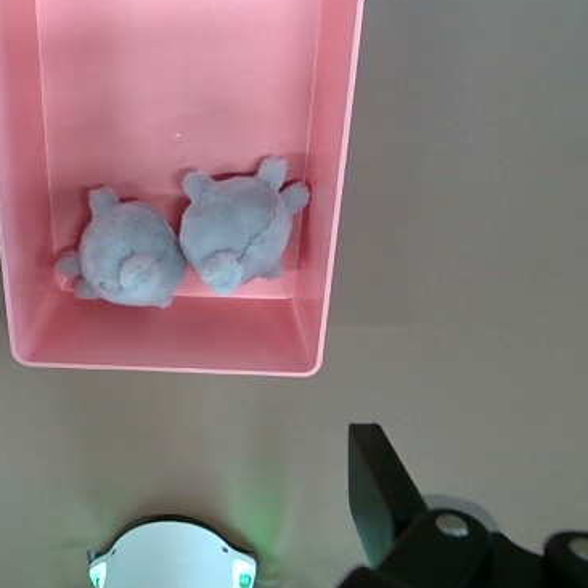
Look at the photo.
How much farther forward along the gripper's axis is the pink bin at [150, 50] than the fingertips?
13.4 inches

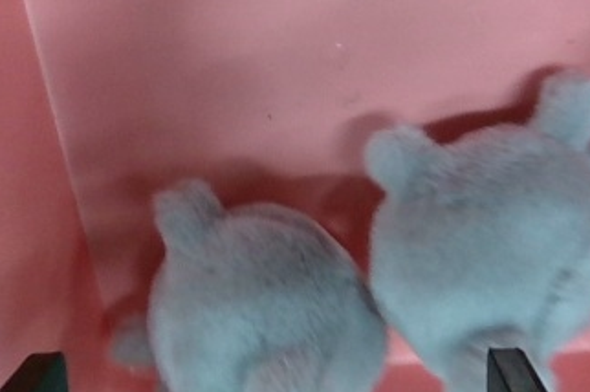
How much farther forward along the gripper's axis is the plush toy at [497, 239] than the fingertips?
2.2 inches

